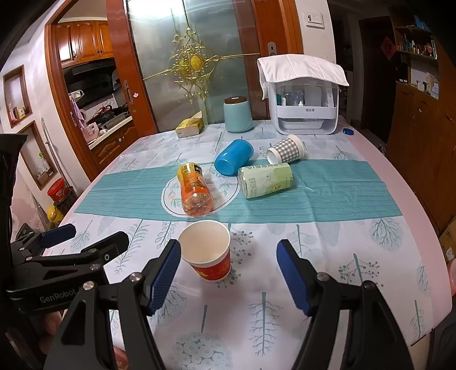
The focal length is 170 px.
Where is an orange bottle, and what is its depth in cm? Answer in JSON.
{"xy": [194, 189], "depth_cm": 32.5}
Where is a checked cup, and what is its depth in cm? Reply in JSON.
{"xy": [285, 154], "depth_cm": 41.0}
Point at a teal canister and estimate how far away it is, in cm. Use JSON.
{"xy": [238, 117], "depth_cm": 61.6}
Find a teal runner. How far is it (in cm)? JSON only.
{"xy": [342, 193], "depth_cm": 33.6}
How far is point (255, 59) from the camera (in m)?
0.613
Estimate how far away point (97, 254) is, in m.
0.094
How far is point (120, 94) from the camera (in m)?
1.838
